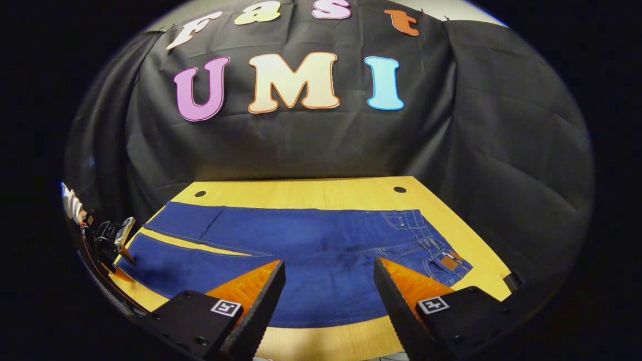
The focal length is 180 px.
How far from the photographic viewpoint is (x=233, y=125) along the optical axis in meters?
0.599

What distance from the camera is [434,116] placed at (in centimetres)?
65.1

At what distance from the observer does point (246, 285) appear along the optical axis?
0.093 m

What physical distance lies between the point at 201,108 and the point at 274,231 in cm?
60.7

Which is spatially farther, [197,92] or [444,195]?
[444,195]

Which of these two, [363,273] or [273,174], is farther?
[273,174]

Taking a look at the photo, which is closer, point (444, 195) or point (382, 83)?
point (382, 83)

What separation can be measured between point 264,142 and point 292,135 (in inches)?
4.45

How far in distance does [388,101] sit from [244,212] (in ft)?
2.311

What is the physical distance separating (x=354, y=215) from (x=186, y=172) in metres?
0.769

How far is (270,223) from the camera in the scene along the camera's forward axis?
18.58 inches

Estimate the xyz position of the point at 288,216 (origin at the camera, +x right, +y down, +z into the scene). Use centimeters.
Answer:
(-9.6, 11.8, 50.2)

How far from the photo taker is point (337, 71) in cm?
55.6

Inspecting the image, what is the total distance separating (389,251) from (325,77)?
2.204 ft

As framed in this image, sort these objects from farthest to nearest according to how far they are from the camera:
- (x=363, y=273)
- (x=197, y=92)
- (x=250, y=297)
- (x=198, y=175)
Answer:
(x=198, y=175) → (x=197, y=92) → (x=363, y=273) → (x=250, y=297)

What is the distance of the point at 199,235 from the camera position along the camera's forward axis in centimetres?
39.7

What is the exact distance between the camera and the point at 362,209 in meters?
0.541

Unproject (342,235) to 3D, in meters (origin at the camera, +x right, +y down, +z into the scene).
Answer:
(0.053, 0.156, 0.424)

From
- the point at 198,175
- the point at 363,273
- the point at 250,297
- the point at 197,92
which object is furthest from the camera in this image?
the point at 198,175

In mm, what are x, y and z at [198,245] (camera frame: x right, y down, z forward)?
(-328, 192, 358)

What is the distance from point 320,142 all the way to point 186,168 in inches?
24.86

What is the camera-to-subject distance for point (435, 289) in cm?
7.4

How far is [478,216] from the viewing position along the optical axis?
60.6 centimetres
